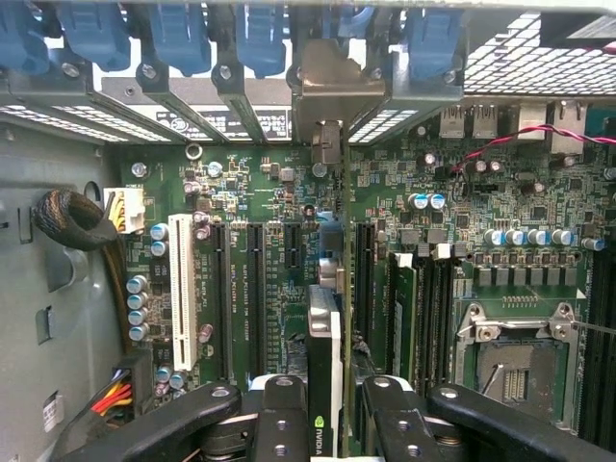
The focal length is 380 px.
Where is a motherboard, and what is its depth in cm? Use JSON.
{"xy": [472, 269], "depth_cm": 22.2}
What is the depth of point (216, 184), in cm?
21.2
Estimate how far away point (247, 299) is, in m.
0.22
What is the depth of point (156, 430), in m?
0.08
